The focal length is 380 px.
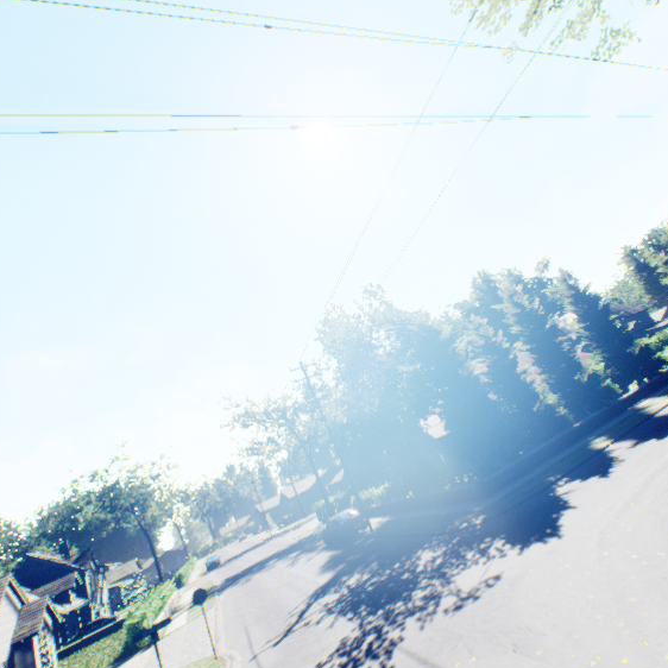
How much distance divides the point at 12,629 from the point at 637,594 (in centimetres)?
4005

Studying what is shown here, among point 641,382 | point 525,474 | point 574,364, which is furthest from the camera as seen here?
point 641,382

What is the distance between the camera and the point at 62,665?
30.9 m

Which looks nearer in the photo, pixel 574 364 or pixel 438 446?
pixel 574 364

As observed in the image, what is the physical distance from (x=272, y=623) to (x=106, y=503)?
213 feet

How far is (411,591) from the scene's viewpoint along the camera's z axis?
1130 cm

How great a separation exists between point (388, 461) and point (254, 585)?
23.2m

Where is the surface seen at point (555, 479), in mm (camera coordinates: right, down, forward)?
(9180, 6042, 15487)

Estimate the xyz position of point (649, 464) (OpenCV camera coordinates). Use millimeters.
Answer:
(10373, 4294, 12220)

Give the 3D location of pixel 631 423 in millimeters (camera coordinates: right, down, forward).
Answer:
(14943, 4531, 18670)

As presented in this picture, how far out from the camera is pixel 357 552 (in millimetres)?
20399

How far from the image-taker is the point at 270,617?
15861 millimetres

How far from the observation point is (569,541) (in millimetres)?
9513

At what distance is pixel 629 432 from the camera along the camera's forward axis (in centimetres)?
1780

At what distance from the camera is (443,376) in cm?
2177

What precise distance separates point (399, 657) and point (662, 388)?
26.4 m

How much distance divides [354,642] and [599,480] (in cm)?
969

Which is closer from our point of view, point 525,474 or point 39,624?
point 525,474

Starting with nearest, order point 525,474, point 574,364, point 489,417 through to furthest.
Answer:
point 525,474 < point 489,417 < point 574,364

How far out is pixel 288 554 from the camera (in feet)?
106

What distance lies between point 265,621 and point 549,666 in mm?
13409

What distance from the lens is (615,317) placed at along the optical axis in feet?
91.6

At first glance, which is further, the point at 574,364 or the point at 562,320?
the point at 562,320
